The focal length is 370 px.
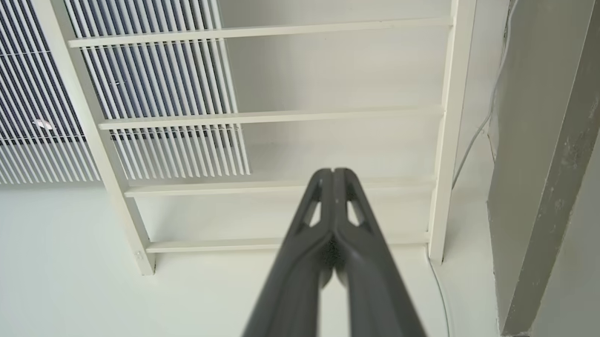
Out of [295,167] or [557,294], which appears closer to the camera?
[557,294]

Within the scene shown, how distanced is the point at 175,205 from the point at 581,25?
1076 millimetres

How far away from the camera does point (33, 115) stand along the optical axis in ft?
3.496

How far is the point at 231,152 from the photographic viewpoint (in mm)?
971

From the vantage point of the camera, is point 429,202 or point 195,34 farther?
point 429,202

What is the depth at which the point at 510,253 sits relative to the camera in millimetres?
886

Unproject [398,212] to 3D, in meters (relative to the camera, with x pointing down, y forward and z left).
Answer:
(0.127, 1.045, -0.290)

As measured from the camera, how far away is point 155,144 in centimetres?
96.7

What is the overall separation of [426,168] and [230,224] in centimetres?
61.6

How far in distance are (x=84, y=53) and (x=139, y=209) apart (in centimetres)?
42.9

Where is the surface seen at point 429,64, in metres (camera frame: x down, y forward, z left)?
(-0.288, 0.963, -0.358)

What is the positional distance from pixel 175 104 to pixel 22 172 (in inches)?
27.22

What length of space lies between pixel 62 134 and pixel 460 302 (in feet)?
4.061

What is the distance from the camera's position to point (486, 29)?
34.28 inches

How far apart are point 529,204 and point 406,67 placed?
1.524ft

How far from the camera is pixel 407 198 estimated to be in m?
1.053

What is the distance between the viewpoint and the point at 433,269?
3.307 feet

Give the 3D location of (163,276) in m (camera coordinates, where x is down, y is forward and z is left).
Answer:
(0.313, 1.087, 0.391)

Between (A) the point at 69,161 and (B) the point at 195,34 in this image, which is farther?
(A) the point at 69,161

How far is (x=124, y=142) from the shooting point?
3.172ft

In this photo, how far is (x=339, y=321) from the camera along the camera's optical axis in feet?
3.126
